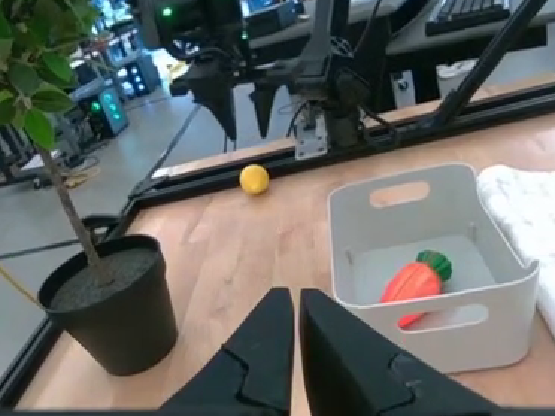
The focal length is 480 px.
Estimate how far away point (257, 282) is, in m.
0.536
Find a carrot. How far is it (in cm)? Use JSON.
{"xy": [418, 282], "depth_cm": 40.2}
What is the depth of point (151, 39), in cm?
54.5
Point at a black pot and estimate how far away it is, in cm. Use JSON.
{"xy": [123, 328], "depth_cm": 42.5}
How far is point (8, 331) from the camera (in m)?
2.291
